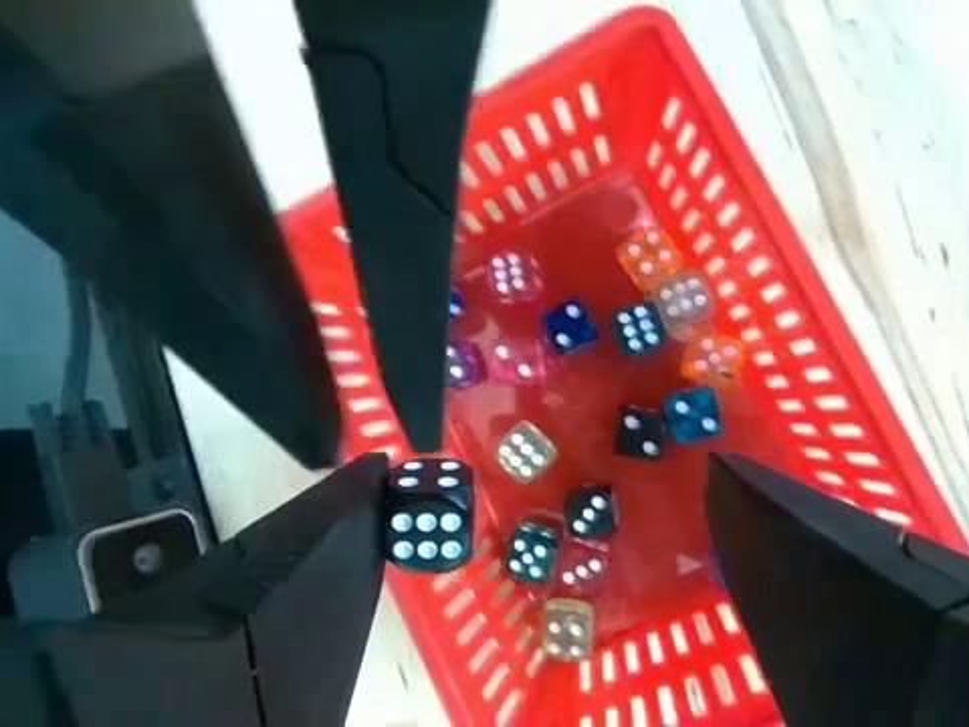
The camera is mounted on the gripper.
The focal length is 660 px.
fingertip-nearest of the red basket at (786,322), the dark die at (428,511):
The dark die.
